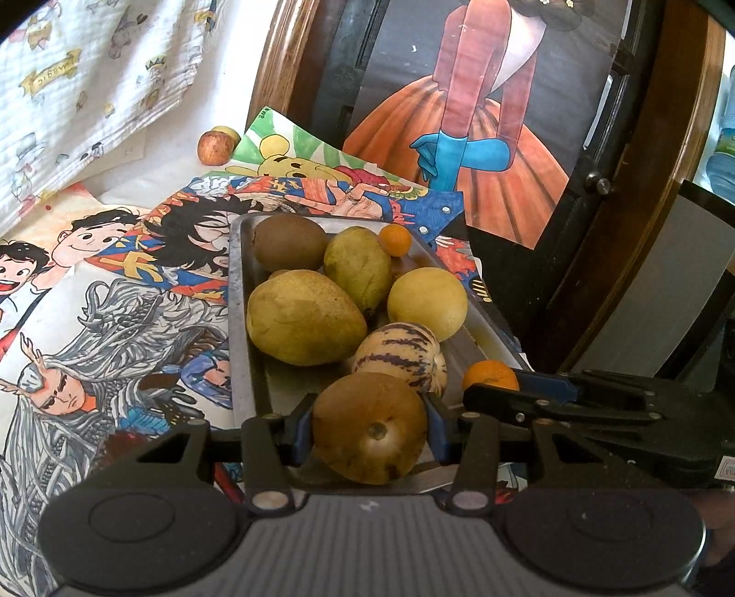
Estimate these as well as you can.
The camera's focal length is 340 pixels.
In three-dimensional space, how far apart are the spot at x=273, y=525 and the brown pepino melon at x=370, y=427? In inches, please. Round it. Write numbers in words. -> three inches
distance from camera to the brown pepino melon at x=370, y=427? In inches, please. Round it. Write numbers in words. -> five inches
Depth of the spot at x=418, y=303 from the viewer? In inches, please. Round it. Write numbers in words. -> nine inches
ok so the spot at x=600, y=433 and the spot at x=184, y=73, which one is further away from the camera in this shot -> the spot at x=184, y=73
I'd like the distance from the camera to the spot at x=323, y=364. In inches, please. Round it. Write numbers in words. -> eight inches
From the camera, how far is the spot at x=121, y=278? In inches, please. Round it. Write numbers in words. -> eight inches
